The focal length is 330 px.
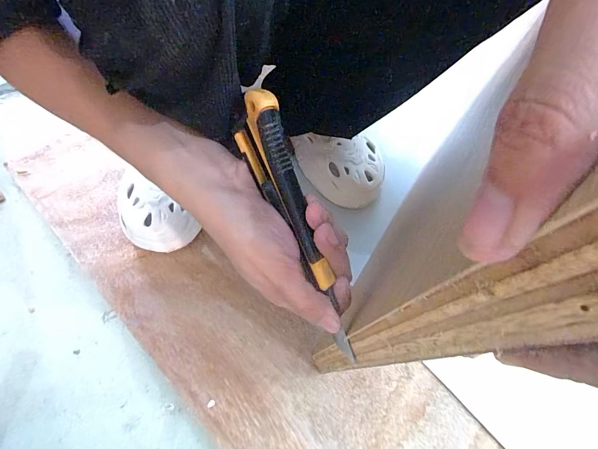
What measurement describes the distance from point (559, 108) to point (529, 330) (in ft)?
0.16

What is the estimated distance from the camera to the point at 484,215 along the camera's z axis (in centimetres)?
7.0

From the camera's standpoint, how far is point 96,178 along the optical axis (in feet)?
1.53

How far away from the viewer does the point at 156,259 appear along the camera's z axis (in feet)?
1.38

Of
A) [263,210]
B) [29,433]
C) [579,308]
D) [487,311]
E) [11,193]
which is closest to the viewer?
[579,308]

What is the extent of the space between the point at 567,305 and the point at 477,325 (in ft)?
0.10

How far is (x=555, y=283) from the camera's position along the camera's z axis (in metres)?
0.07

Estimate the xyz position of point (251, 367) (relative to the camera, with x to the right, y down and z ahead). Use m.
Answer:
(-0.055, 0.164, 0.377)

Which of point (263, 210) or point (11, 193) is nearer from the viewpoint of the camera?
point (263, 210)

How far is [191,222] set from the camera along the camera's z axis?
42.2 cm

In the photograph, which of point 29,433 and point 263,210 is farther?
point 29,433

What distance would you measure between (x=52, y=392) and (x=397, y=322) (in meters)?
0.41

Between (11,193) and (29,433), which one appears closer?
(29,433)

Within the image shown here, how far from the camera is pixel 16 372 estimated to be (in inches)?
14.57

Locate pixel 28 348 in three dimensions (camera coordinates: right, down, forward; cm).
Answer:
(-31.4, 14.3, 38.2)

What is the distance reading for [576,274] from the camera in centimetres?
6.1

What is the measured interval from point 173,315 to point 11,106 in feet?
1.81

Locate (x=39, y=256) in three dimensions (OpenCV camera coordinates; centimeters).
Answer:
(-34.1, 4.2, 43.2)

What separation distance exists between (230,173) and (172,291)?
0.25m

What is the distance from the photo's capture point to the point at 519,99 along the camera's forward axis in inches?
2.43

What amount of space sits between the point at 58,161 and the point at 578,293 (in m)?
0.59

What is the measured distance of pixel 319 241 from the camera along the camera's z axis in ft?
0.66

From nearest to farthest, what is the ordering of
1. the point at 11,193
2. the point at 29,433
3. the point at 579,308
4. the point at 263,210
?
the point at 579,308
the point at 263,210
the point at 29,433
the point at 11,193
